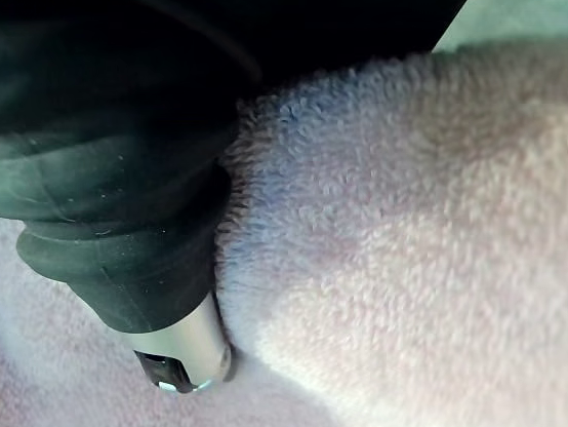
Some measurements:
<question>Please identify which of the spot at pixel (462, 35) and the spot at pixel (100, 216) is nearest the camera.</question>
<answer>the spot at pixel (100, 216)</answer>
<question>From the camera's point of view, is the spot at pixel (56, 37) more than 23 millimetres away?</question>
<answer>yes</answer>
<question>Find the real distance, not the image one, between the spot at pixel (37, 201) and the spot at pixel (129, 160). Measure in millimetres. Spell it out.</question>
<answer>twenty-two millimetres</answer>
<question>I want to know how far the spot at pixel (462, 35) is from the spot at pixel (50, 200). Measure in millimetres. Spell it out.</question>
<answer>one hundred twenty-two millimetres</answer>
